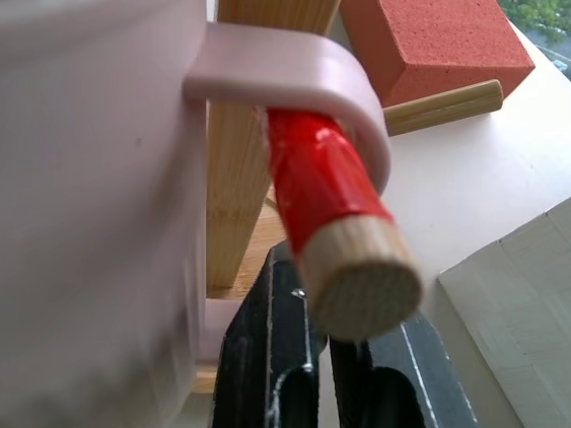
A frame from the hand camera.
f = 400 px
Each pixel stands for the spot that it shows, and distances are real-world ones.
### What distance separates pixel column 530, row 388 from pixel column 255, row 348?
216 millimeters

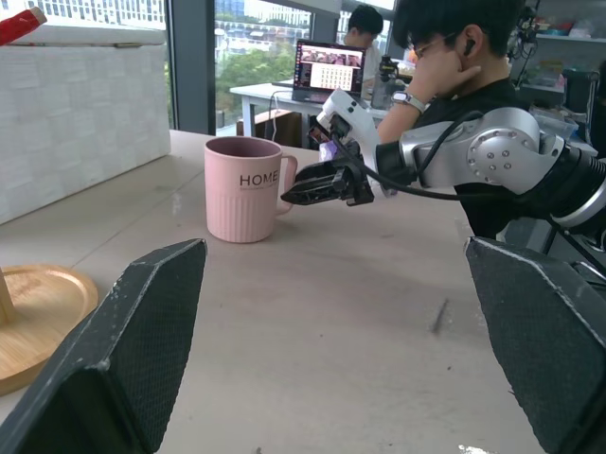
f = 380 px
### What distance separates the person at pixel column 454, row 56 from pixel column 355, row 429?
766 millimeters

